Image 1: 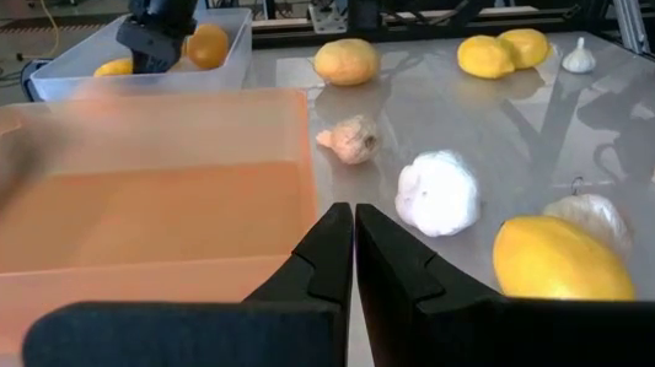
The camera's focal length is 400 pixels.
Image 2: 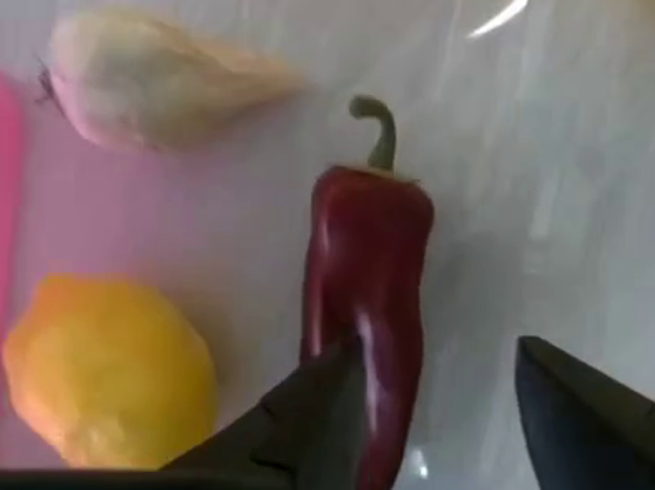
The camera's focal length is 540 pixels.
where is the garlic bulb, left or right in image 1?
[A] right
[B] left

A

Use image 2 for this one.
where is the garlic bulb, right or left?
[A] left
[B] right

A

